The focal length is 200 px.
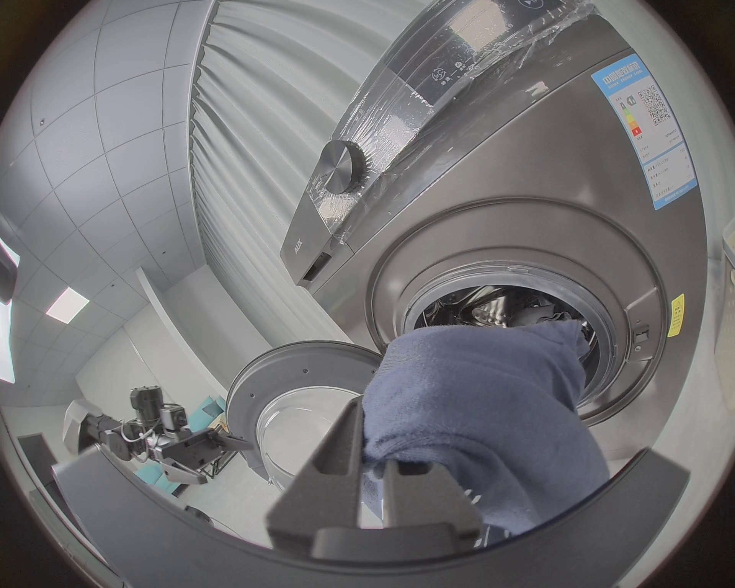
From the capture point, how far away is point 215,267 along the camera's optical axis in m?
3.252

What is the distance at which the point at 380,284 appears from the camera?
303 mm

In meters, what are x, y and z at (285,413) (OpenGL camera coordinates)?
(-0.164, -0.241, -0.342)

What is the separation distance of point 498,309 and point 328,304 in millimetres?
487

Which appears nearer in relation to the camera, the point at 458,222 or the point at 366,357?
the point at 458,222

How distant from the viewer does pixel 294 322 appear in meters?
2.073

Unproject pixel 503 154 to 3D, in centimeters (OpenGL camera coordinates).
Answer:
(10.5, 10.7, -11.5)

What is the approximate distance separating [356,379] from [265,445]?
0.853 ft

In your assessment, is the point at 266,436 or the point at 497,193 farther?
the point at 266,436

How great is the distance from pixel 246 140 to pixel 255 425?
1474 millimetres

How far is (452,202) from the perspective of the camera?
0.537ft

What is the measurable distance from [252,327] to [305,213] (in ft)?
13.177

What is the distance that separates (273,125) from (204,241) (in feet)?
10.461

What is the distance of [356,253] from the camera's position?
27.4 cm

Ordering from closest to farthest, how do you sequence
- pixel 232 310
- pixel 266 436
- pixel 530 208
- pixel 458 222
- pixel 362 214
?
1. pixel 530 208
2. pixel 458 222
3. pixel 362 214
4. pixel 266 436
5. pixel 232 310

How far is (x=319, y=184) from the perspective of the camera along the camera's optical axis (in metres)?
0.241

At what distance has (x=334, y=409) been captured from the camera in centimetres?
35.3

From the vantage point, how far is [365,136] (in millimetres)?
166

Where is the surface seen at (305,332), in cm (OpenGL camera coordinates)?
(-67.0, -42.8, -206.7)

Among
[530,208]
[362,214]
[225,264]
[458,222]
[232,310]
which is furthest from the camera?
[232,310]

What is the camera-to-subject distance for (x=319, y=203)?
25.6 centimetres

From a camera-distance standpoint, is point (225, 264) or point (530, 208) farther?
point (225, 264)

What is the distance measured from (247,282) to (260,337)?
167.6cm
